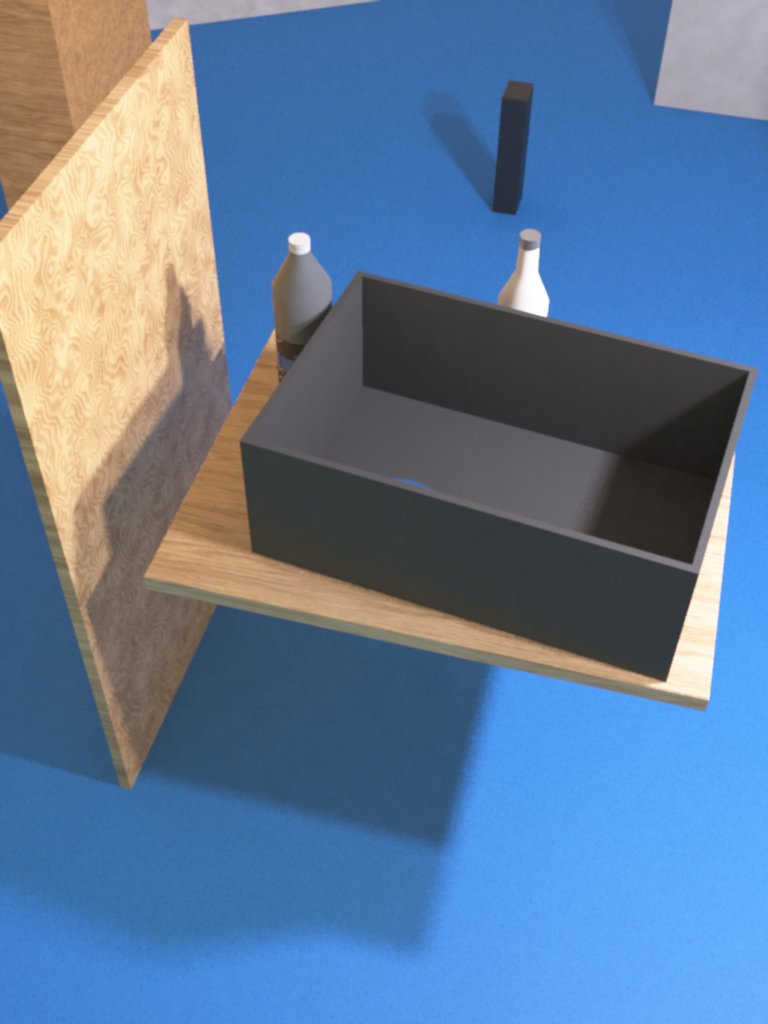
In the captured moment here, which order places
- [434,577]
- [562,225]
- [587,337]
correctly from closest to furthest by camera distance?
[434,577] → [587,337] → [562,225]

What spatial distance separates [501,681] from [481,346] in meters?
0.770

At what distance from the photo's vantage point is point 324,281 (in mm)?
1769

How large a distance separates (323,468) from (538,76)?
2.828 meters

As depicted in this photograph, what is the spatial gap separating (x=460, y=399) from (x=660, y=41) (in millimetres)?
2754

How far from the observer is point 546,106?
383.0cm

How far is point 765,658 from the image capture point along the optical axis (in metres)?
2.378

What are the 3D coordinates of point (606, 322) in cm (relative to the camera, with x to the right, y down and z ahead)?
(56.5, -48.1, 309.1)

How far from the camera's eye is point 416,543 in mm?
1586

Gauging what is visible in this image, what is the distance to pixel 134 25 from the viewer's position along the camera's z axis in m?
2.839

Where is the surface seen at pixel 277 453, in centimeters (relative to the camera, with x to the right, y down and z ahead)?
(-13.7, -7.5, 156.6)

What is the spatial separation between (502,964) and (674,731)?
1.843 ft

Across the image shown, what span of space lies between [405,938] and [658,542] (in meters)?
0.782

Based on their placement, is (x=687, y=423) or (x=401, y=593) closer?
(x=401, y=593)

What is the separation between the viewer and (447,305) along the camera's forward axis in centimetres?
179.9

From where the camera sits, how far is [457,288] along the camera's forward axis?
3184 millimetres

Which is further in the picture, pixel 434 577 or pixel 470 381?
pixel 470 381

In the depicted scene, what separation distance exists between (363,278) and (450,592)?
0.511 metres

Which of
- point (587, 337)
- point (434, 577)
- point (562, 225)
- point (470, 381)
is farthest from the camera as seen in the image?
point (562, 225)

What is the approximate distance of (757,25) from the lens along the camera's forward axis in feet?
11.740

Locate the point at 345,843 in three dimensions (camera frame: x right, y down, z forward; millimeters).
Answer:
(-67, 573, 2104)

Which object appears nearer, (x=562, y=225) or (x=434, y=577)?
(x=434, y=577)

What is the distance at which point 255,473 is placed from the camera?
1612 millimetres
